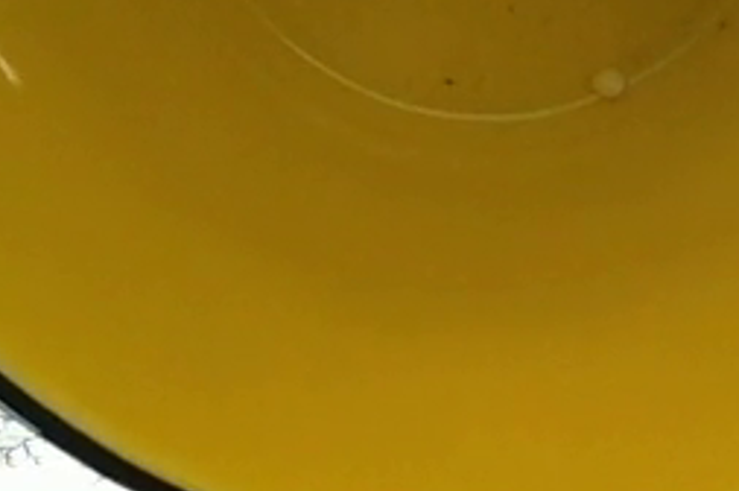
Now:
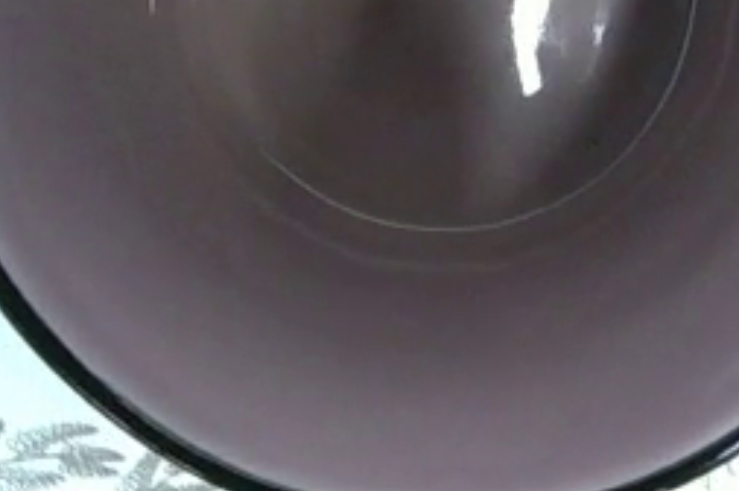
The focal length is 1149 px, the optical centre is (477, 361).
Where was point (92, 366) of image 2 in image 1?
moved
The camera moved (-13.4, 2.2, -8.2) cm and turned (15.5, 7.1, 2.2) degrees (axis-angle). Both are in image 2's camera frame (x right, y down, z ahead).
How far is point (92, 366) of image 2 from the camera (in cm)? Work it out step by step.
In image 1: it moved, so can't triangulate
Depth by eye ≈ 9.7 cm
